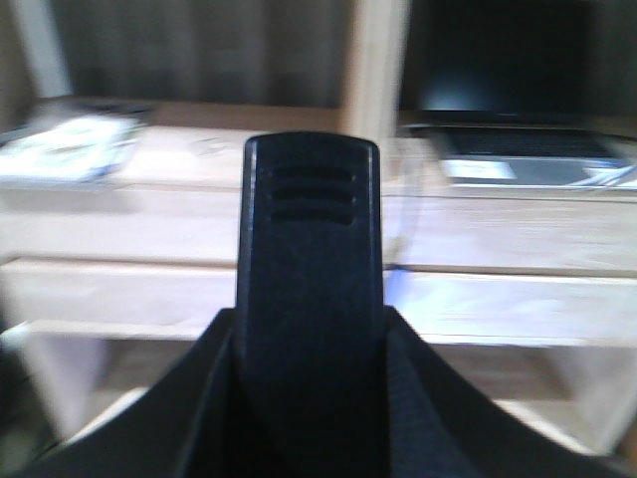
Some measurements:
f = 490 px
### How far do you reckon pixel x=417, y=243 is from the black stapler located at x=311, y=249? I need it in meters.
0.58 metres

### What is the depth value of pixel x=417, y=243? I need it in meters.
0.67 metres

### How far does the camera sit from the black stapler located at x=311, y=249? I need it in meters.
0.11 metres

